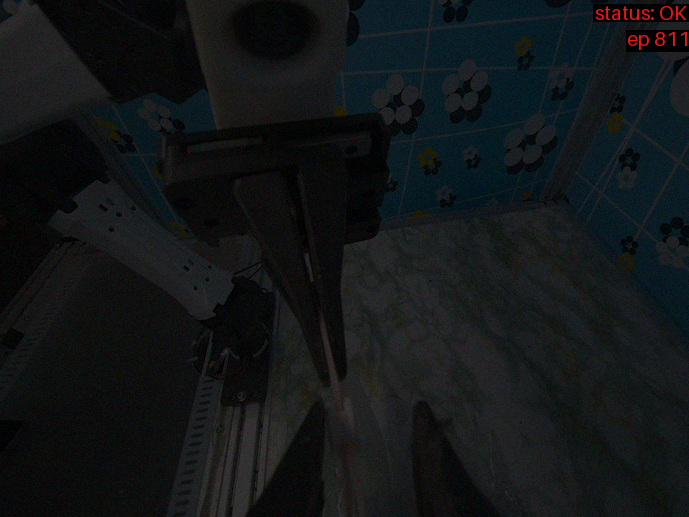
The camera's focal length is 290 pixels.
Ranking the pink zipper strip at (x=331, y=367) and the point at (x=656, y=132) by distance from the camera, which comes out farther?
Of the pink zipper strip at (x=331, y=367) and the point at (x=656, y=132), the more distant from the viewpoint is the point at (x=656, y=132).
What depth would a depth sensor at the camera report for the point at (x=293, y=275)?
The point at (x=293, y=275) sits 0.112 m from the camera.
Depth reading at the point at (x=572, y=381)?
The estimated depth of the point at (x=572, y=381) from the camera is 0.452 m.
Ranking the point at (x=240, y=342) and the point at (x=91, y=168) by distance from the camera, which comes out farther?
In terms of distance to the camera, between the point at (x=240, y=342) and the point at (x=91, y=168) the larger belongs to the point at (x=240, y=342).
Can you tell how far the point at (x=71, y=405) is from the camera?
In camera coordinates, the point at (x=71, y=405) has a depth of 0.518 m.
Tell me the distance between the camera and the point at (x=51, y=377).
The estimated depth of the point at (x=51, y=377) from the camera is 0.553 m.
